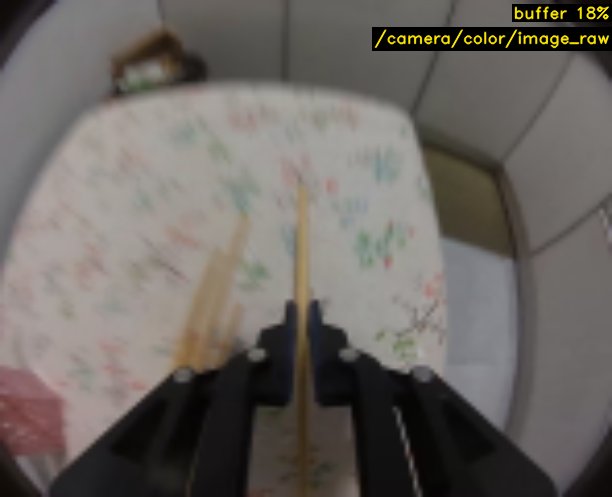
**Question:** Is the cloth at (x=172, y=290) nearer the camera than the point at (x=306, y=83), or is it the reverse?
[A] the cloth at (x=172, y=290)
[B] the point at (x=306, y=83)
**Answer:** A

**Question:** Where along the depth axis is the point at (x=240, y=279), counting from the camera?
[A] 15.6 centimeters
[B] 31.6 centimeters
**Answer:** A

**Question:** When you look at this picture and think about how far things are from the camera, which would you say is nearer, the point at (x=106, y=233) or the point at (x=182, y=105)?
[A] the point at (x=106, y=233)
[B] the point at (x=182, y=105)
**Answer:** A

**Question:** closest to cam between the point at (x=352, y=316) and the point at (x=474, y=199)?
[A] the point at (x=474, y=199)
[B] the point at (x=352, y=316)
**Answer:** B

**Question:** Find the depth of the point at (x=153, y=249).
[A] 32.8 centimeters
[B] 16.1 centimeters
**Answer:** B

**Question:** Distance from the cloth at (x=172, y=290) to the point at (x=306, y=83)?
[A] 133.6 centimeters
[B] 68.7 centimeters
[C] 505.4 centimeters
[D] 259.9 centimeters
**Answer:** B

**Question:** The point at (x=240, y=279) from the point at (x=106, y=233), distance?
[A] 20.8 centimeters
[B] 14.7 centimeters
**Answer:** B

